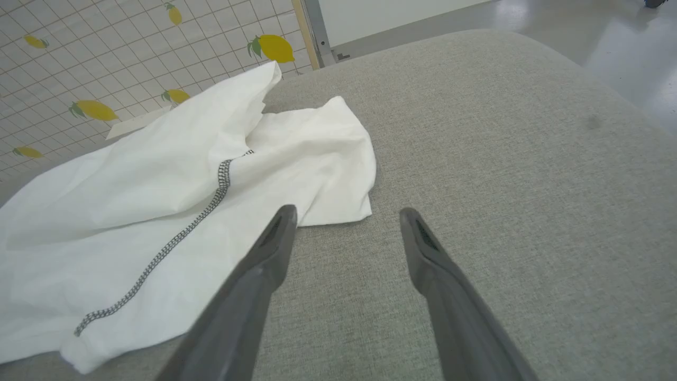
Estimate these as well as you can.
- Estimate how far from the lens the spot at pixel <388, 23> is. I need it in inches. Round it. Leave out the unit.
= 36
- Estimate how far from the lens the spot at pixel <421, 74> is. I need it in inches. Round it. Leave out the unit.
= 11
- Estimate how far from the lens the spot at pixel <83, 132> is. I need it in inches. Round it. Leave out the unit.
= 32
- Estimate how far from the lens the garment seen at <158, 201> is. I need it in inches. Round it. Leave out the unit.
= 8
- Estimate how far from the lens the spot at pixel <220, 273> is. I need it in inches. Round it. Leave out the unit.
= 7
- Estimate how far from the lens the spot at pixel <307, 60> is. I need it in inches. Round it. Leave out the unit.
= 31
